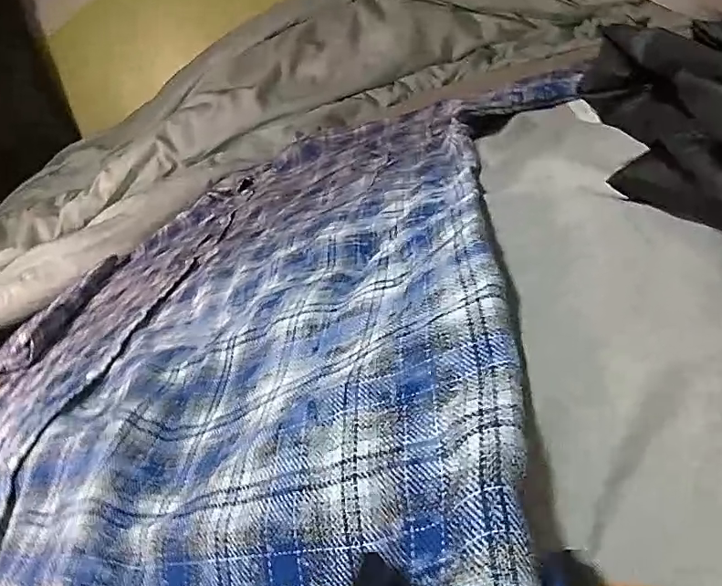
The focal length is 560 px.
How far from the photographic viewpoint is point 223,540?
15.2 centimetres

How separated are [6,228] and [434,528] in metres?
1.069

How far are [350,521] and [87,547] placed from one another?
0.362 ft

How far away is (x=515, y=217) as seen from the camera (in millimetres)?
259

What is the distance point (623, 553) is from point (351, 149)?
56.3cm

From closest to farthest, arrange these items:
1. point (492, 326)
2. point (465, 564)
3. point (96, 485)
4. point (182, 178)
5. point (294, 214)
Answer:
point (465, 564)
point (492, 326)
point (96, 485)
point (294, 214)
point (182, 178)

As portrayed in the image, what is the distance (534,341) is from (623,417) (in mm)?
47

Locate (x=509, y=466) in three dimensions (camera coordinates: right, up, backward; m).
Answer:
(0.034, -0.039, -0.121)

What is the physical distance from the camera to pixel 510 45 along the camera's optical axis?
829 millimetres

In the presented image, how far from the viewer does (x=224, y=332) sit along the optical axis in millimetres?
300

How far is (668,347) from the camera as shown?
0.146 meters

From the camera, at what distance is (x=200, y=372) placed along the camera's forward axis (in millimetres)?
270

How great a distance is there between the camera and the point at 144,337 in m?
0.394

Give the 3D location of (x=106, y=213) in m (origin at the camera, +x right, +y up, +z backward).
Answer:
(-0.428, 0.152, -0.875)

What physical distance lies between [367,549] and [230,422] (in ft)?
0.366

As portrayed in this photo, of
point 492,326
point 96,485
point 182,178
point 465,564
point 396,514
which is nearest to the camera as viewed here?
point 465,564

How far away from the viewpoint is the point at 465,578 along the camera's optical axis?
0.337ft

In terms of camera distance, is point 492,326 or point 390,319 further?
point 390,319

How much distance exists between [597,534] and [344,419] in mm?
83

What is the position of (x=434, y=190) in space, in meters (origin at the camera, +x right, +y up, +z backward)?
(0.044, 0.064, -0.343)

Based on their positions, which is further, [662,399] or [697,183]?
[697,183]

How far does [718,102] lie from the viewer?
137mm

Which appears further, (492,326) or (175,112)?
(175,112)
